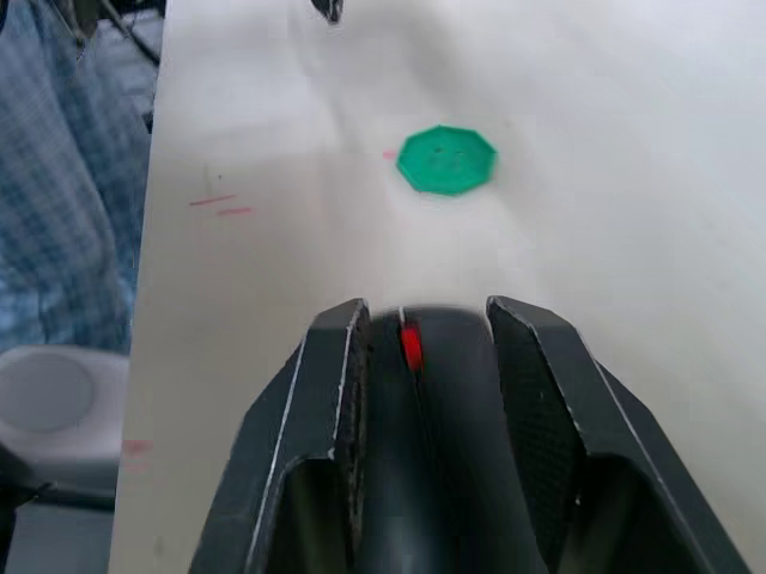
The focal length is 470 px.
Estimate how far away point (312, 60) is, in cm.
30.8
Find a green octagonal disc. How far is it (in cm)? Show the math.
Location: (443, 160)
Endpoints: (400, 153), (492, 167)
Span in pixels = √((492 − 400)² + (167 − 153)²) = 93 px
Actual span ≈ 4.6 cm
Depth = focal length × actual span ÷ span in pixels = 470 × 4.6 ÷ 93 = 23.2 cm
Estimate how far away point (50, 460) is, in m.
0.314
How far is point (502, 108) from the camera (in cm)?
26.1
